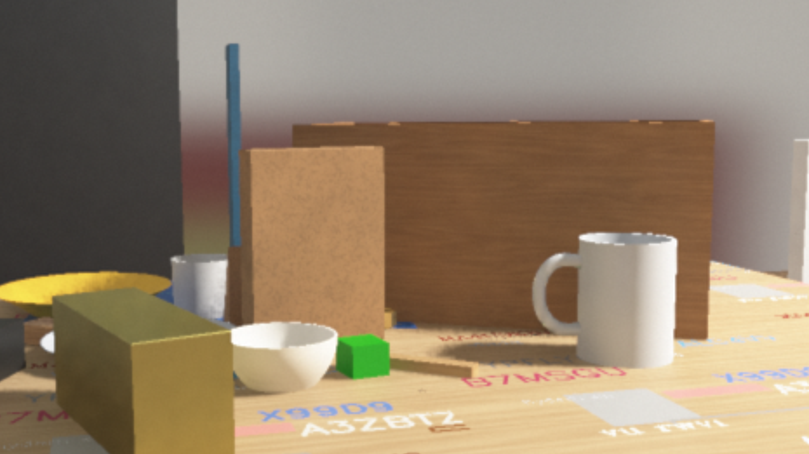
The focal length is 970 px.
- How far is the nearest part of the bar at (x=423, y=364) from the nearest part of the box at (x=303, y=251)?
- 7cm
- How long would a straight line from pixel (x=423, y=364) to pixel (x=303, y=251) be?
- 14cm
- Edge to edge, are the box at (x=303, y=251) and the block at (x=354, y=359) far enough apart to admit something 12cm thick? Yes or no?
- no
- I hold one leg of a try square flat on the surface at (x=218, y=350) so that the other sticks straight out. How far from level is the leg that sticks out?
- 0 deg
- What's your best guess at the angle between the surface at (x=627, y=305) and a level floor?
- 90 deg
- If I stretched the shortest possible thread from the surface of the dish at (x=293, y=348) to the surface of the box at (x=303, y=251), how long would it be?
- 5cm
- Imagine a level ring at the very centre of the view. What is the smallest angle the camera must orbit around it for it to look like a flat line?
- 7 deg
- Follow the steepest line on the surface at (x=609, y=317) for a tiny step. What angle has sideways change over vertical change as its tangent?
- 0 deg
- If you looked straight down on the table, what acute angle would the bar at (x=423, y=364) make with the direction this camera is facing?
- 67 deg
